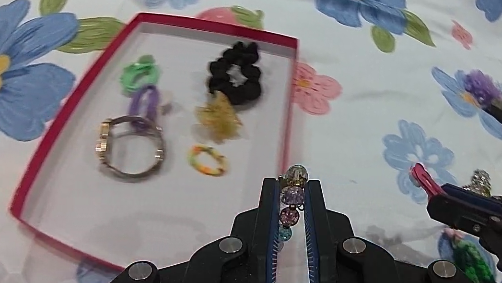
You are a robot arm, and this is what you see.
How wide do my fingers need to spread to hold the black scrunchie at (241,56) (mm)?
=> The black scrunchie at (241,56): about 52 millimetres.
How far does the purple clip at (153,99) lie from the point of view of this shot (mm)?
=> Its depth is about 263 millimetres.
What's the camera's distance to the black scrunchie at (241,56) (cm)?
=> Estimated at 31.2 centimetres.
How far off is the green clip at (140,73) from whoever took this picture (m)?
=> It's roughly 0.288 metres from the lens.
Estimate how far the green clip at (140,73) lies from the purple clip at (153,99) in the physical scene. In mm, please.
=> Estimated: 50 millimetres.
